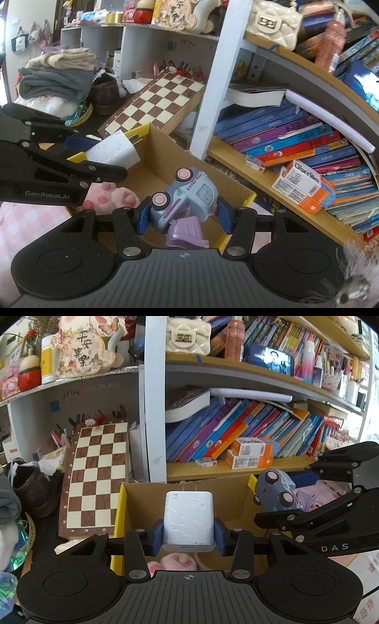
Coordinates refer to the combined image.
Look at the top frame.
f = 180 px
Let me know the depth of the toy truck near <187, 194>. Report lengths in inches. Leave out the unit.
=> 4.8
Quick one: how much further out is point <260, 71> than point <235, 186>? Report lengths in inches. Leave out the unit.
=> 9.0
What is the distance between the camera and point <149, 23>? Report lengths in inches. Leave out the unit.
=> 16.4
